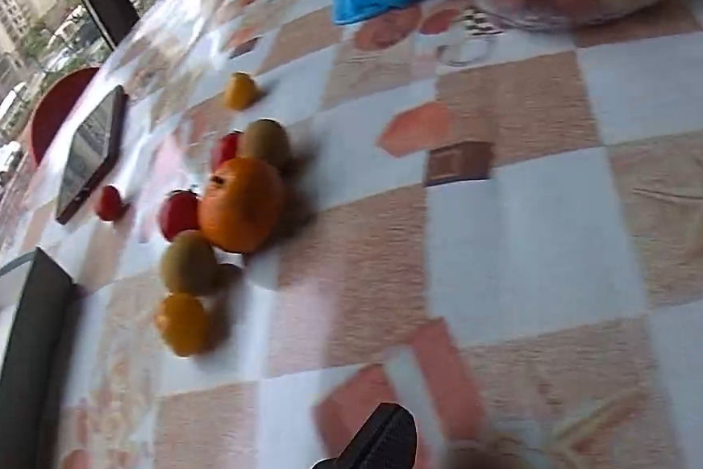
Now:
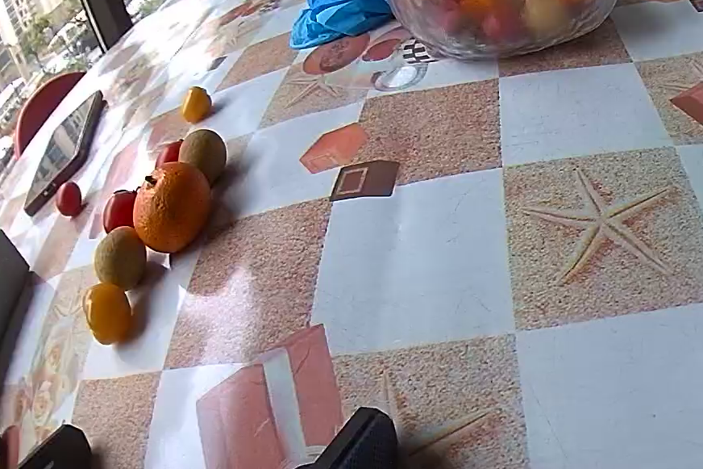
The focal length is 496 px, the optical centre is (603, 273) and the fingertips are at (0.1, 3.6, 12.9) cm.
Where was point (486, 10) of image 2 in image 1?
out of view
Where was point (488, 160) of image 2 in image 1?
[587, 138]
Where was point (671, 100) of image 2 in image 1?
out of view
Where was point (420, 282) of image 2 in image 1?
[540, 267]
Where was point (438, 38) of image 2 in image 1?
[508, 10]
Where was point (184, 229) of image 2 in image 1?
[261, 228]
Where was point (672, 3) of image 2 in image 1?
out of view
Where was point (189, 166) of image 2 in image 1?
[256, 160]
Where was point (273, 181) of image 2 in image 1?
[351, 168]
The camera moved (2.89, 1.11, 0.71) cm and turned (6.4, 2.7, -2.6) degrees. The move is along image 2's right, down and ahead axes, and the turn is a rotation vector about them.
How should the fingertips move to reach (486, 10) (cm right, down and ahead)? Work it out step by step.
Same point in image 1: out of view, so can't triangulate
Estimated depth ~ 18.3 cm
Right of the camera ~ -4.9 cm
Down from the camera ~ -11.0 cm
From the fingertips = (right, down, depth) - fingertips = (-4.9, -11.0, 18.3) - (0.1, 3.6, 12.9) = (-5.0, -14.6, 5.4) cm
Would the fingertips close on that exact spot? no
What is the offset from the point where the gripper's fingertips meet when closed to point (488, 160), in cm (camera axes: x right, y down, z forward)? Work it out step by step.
Same point in image 1: (587, 138)
Lens distortion: small
Without the rotation = (587, 138) rotated by (-6.4, -2.7, 2.6) degrees = (569, 195)
Shift in x = 569 - 488 = 81 px
Pixels from centre = 569 - 603 = -34 px
Depth = (focal length * move right - pixels from centre * move ahead) / shift = (496 * 2.89 - (-34) * 0.71) / 81 = (1433.44 - (-24.14)) / 81 = 1457.58 / 81 = 18.0 cm
Right of the camera ~ -4.3 cm
Down from the camera ~ -4.2 cm
From the fingertips = (right, down, depth) - fingertips = (-4.3, -4.2, 18.0) - (0.1, 3.6, 12.9) = (-4.4, -7.8, 5.1) cm
Would the fingertips close on that exact spot? no
